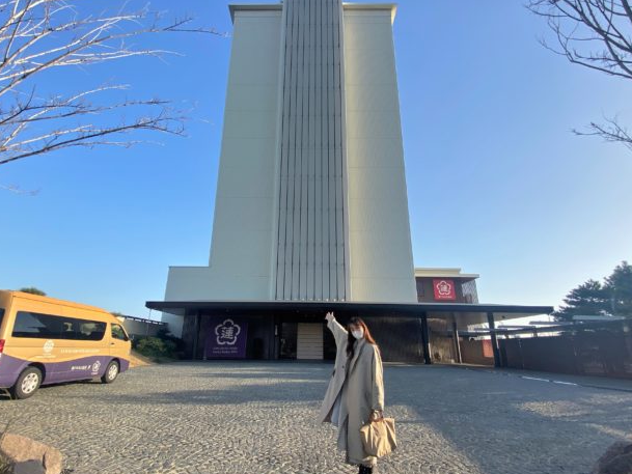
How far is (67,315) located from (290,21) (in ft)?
91.4

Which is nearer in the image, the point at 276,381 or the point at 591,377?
the point at 276,381

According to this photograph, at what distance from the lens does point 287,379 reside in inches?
483

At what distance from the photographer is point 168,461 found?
13.4 ft

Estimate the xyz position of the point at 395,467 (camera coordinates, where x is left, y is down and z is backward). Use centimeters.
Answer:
(-90, 262, -410)

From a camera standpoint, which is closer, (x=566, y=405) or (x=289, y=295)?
(x=566, y=405)

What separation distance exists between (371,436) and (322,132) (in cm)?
2497

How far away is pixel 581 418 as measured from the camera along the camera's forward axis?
6.83m

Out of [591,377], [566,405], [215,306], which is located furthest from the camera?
[215,306]

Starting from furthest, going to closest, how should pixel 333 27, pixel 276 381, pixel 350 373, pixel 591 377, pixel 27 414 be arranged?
1. pixel 333 27
2. pixel 591 377
3. pixel 276 381
4. pixel 27 414
5. pixel 350 373

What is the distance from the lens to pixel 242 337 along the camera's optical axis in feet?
71.0

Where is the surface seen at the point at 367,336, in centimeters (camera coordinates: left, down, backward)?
(-54, 105, -382)

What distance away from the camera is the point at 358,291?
78.3 feet

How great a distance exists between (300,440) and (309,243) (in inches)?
755

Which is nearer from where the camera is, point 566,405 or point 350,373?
point 350,373

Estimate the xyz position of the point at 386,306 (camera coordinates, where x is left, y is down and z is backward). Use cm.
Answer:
(-391, 388, -2034)

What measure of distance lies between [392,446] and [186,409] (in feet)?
16.8

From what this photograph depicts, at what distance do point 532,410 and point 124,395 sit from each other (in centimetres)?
897

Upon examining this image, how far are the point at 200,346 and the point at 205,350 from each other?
0.55 m

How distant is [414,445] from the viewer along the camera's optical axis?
4.96 m

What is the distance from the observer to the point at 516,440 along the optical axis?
530 centimetres

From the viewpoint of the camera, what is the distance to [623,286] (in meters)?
43.4

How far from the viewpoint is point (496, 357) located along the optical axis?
20.6 meters
